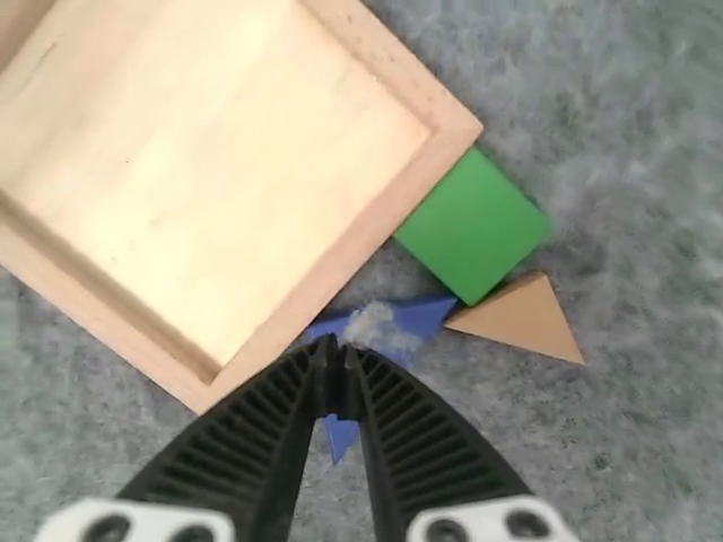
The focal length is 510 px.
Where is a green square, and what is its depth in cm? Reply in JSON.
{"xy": [476, 226], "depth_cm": 16.0}
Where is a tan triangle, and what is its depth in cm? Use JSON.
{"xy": [523, 316], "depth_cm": 16.3}
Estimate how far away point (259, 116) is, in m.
0.155
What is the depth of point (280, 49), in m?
0.152
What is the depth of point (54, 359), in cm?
16.8
